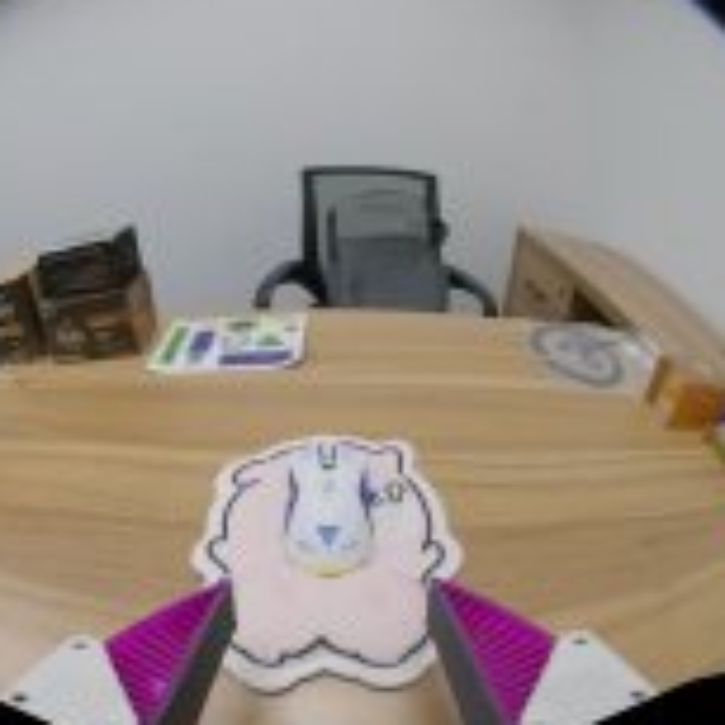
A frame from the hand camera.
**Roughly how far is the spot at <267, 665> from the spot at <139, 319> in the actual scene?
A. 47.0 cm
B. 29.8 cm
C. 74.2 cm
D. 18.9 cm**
A

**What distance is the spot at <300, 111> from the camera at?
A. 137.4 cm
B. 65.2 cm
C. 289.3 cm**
A

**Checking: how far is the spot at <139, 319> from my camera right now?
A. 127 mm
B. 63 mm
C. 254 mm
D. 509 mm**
D

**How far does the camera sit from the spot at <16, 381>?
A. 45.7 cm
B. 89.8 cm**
A

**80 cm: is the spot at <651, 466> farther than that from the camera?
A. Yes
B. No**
B

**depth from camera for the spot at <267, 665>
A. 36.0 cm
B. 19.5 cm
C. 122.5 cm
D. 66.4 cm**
B

